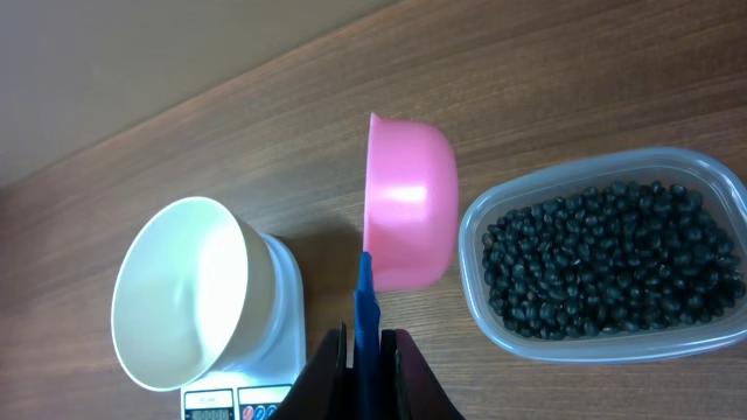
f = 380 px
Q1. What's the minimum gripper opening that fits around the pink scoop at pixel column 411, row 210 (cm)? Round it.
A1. 3 cm

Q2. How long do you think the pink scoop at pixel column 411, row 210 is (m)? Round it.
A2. 0.06 m

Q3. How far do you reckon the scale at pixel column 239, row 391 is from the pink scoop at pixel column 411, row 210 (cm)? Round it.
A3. 33 cm

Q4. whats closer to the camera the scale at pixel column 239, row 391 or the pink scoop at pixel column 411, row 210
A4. the pink scoop

